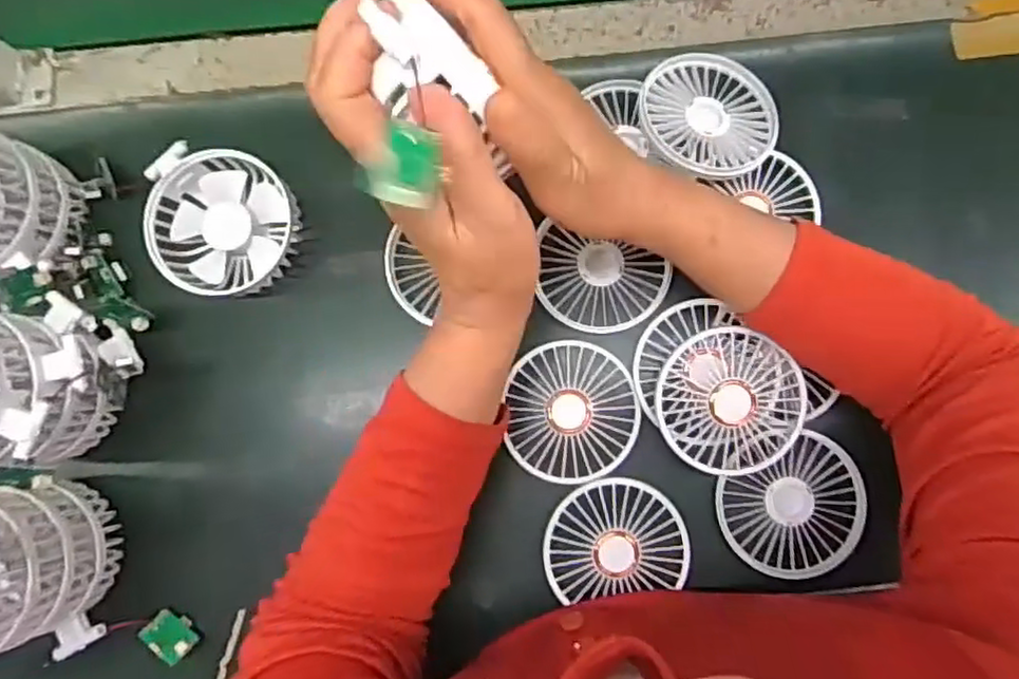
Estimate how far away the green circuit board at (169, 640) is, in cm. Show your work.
Edges: (153, 617), (188, 654)
Real size ≈ 3.2 cm
Size in the image = √((188 - 153)² + (654 - 617)²) = 51 px
Focal length ≈ 710 px
Distance from the camera = focal length · real size / size in the image = 710 · 3.2 / 51 = 44.5 cm
